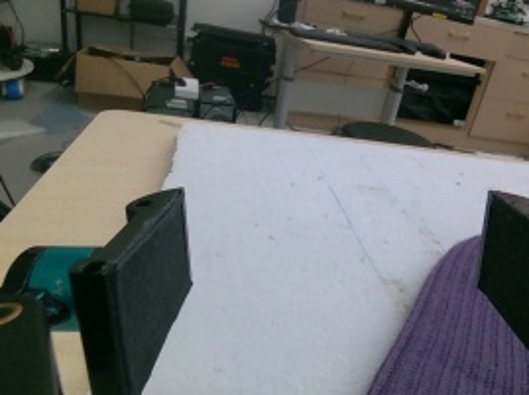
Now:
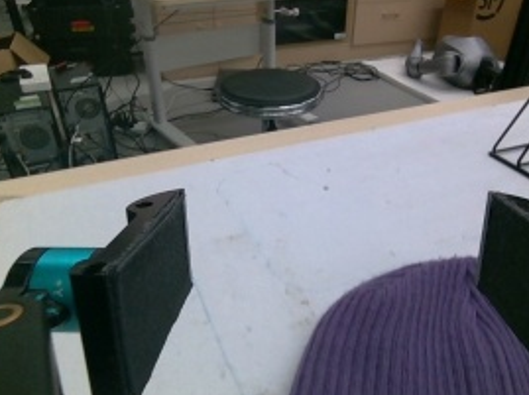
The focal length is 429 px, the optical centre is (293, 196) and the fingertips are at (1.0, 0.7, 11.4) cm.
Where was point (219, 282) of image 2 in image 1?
[362, 210]
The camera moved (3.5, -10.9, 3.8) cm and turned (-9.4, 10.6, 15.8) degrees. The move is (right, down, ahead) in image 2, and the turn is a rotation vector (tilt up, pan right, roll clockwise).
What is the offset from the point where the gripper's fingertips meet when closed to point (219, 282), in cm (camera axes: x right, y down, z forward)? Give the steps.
In image 1: (362, 210)
Lens distortion: small
Corrected for the turn = (362, 210) rotated by (9.4, -10.6, -15.8) degrees = (275, 132)
Parallax in y = 132 − 282 = -150 px
Pixels from centre = 132 − 196 = -64 px
Depth = (focal length × move down − pixels from centre × move ahead) ÷ parallax = (429 × (-10.9) − (-64) × 3.8) ÷ (-150) = (-4676.1 − (-243.2)) ÷ (-150) = -4432.9 ÷ (-150) = 29.6 cm
Right of the camera = (x − centre x) × depth ÷ focal length = (219 − 293) × 29.6 ÷ 429 = -5.1 cm
Down from the camera = (y − centre y) × depth ÷ focal length = (282 − 196) × 29.6 ÷ 429 = 5.9 cm
From the fingertips = (right, down, depth) − fingertips = (-5.1, 5.9, 29.6) − (1.0, 0.7, 11.4) = (-6.1, 5.2, 18.2) cm
Would the fingertips close on that exact spot? no
